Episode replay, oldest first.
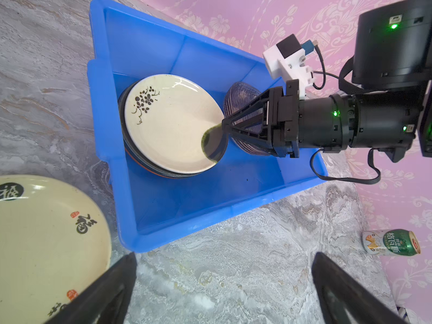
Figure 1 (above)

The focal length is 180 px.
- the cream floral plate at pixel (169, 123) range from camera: 0.27 m.
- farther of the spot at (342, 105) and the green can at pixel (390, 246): The green can at pixel (390, 246).
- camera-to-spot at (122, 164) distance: 0.16 m.
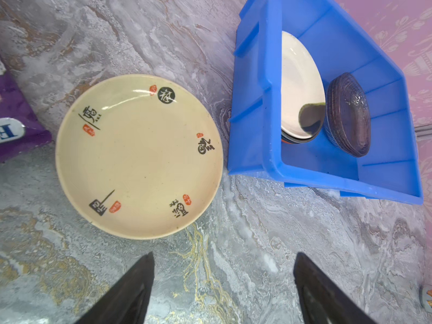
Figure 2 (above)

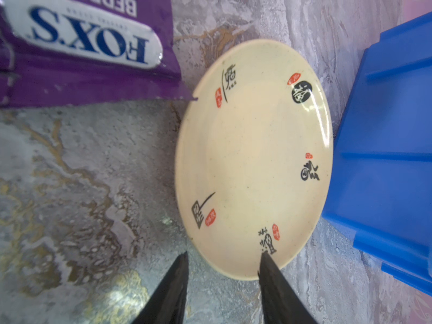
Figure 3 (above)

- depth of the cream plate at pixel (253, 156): 0.13 m.
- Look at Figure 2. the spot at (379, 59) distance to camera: 0.31 m.
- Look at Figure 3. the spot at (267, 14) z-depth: 0.13 m.
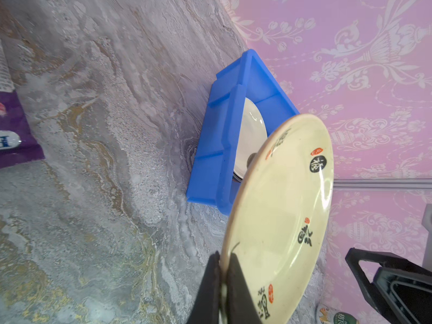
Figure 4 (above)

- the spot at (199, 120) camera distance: 0.32 m.
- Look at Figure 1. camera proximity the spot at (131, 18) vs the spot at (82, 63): The spot at (131, 18).
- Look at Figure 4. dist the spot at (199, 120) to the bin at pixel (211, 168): 0.11 m.
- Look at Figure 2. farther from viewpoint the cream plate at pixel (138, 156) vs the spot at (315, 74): The spot at (315, 74).
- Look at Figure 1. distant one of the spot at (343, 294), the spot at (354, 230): The spot at (354, 230).
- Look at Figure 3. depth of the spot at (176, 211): 0.11 m.
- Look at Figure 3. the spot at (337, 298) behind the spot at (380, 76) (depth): 0.06 m.
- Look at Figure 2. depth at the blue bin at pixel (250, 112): 0.19 m.
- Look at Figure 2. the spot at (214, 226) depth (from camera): 0.22 m.
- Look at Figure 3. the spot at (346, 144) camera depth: 0.19 m.
